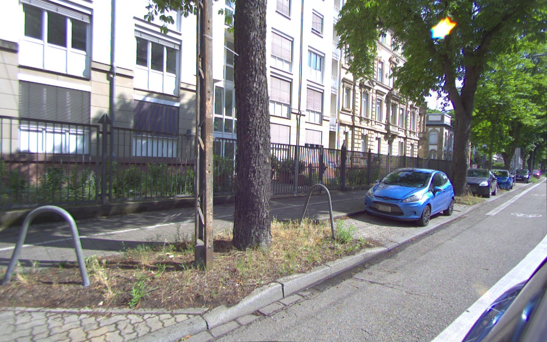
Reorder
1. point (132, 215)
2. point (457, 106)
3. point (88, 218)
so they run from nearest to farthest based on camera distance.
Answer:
point (88, 218), point (132, 215), point (457, 106)

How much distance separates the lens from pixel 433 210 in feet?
25.7

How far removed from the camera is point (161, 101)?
13.3 m

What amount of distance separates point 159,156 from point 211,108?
10.7 m

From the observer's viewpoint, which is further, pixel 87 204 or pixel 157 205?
pixel 157 205

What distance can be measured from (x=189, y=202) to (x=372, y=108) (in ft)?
79.3

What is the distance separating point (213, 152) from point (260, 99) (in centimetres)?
116

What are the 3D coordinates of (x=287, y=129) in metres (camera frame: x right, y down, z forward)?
(1.19, -2.52, 19.45)

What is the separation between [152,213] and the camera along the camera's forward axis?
6.91 meters

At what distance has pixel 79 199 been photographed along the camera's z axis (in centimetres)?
658

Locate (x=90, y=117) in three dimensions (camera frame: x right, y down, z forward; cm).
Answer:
(-720, -194, 1134)

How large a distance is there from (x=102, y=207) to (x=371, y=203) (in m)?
6.84

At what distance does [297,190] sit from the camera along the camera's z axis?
1276 centimetres

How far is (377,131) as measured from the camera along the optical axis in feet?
94.1

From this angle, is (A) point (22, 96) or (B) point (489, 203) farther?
(B) point (489, 203)

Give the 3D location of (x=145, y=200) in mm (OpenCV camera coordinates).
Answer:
(-3682, 931, 8396)

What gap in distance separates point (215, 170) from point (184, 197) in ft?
19.1

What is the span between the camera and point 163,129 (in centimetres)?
1345

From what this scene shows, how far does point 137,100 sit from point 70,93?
2.49m

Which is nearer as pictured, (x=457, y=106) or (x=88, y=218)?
(x=88, y=218)

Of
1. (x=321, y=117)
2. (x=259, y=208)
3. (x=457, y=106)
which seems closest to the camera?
(x=259, y=208)

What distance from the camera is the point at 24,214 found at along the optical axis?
5.47 meters

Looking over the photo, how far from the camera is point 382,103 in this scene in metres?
29.6
